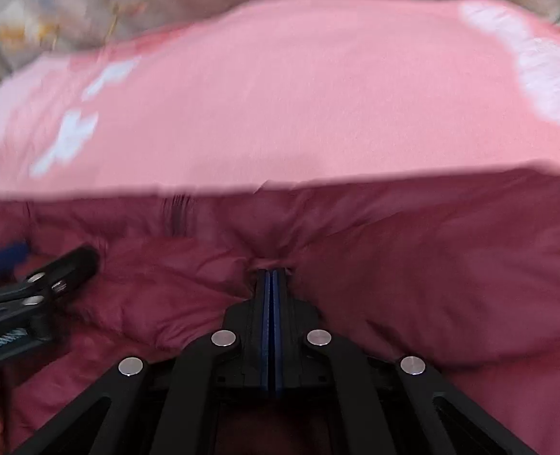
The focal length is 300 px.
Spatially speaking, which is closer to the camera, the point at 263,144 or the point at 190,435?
the point at 190,435

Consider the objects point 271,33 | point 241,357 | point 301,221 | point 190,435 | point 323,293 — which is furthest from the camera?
point 271,33

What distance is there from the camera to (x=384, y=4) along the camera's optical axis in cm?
30.3

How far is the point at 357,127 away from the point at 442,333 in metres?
0.16

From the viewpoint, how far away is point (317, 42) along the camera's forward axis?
262mm

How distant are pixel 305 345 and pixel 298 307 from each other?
22 millimetres

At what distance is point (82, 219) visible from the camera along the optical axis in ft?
0.53

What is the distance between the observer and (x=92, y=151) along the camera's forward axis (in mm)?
280

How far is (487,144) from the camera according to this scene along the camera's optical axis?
0.16 meters

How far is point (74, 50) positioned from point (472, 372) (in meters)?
0.71

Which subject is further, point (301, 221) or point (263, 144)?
point (263, 144)

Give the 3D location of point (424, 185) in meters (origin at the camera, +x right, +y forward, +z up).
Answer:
(0.066, 0.125, 0.018)

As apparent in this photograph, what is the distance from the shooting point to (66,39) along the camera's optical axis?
1.259 ft

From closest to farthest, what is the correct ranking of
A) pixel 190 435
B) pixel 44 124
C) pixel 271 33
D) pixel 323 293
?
pixel 190 435 → pixel 323 293 → pixel 271 33 → pixel 44 124

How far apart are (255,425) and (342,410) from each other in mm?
40

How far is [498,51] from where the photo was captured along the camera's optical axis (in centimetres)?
21.4

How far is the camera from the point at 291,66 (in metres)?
0.25

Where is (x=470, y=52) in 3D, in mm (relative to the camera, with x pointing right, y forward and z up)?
(194, 214, 170)

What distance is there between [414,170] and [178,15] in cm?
44.8

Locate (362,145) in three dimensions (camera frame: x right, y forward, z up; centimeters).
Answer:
(5.5, 18.8, 5.4)

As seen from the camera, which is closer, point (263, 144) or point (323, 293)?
point (323, 293)

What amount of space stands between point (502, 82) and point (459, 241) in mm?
202

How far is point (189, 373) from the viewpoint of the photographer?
2.55 inches
